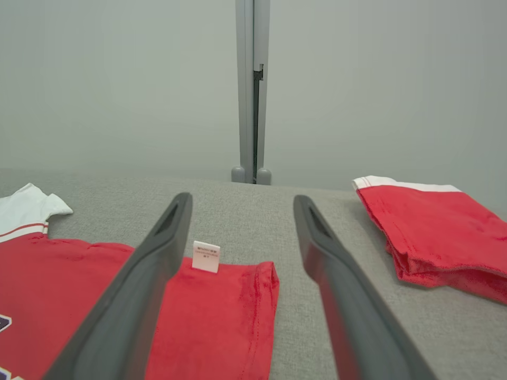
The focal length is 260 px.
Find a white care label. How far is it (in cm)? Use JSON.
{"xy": [206, 251], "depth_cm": 23.8}
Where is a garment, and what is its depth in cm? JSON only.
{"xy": [455, 247], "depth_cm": 23.3}
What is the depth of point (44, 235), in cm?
29.2
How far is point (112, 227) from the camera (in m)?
0.314
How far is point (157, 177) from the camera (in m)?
0.450
